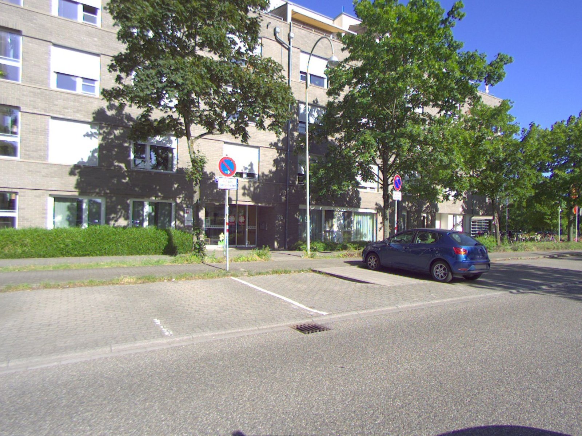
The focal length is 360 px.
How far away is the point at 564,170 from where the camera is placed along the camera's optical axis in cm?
2714

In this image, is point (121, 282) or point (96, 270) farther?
point (96, 270)

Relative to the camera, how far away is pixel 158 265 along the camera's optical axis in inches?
398

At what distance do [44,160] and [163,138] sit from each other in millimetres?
4852

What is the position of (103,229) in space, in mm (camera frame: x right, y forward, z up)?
(-6694, 12600, -390)

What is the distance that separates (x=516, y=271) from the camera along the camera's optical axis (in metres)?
12.1

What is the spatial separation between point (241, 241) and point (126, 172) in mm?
9065

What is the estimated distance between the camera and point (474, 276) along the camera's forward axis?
1077 cm

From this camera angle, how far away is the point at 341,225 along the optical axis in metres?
22.6

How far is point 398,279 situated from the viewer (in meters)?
9.34

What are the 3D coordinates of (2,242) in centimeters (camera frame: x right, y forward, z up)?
(-911, 1107, -73)

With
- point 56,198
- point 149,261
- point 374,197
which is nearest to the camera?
point 149,261

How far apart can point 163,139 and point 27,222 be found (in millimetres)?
6815

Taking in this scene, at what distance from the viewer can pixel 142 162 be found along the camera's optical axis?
53.6 feet

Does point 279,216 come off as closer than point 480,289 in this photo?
No

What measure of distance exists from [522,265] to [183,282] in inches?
511

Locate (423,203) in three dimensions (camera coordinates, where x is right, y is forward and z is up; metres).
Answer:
(9.70, 26.53, 1.02)

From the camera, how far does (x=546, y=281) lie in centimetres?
1036

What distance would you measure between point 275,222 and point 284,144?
13.9ft

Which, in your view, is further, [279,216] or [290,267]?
[279,216]

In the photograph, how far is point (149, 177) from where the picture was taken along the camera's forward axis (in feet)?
53.3

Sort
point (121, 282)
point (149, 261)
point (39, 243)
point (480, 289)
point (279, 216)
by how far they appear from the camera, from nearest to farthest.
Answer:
point (121, 282), point (480, 289), point (149, 261), point (39, 243), point (279, 216)

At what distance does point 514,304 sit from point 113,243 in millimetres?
12211
